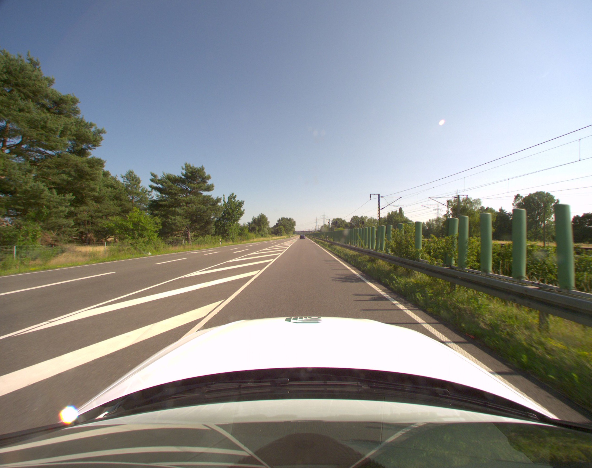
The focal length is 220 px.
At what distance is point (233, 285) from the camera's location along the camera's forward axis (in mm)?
6636

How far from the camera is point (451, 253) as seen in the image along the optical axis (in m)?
5.41

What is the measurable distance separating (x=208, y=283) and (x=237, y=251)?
13.5m

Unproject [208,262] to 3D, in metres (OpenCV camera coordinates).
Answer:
(-5.25, 1.69, 12.71)

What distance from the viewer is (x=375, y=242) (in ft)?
37.6

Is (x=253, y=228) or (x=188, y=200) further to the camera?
(x=253, y=228)

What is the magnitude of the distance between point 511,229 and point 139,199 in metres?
44.3

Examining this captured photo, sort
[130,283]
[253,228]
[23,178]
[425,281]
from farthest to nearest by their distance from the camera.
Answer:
[253,228], [23,178], [130,283], [425,281]

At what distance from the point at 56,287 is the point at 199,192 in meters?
28.1

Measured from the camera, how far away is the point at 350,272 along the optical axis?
346 inches

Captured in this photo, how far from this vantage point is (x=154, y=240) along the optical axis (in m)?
21.2

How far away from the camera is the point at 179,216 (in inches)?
1127

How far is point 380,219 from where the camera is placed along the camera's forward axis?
36592 millimetres

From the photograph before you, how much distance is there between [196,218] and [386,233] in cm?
2759

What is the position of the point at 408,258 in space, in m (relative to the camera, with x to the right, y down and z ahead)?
(3.66, 0.86, 7.47)

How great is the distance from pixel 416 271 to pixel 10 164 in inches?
853

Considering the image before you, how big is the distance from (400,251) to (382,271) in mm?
976

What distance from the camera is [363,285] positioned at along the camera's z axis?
657cm

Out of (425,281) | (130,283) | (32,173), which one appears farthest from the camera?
(32,173)

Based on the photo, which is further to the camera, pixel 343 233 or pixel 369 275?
pixel 343 233

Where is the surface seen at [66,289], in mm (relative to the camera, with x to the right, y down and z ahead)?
(-6896, 1643, 6533)

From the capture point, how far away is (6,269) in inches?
433

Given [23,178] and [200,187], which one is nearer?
[23,178]
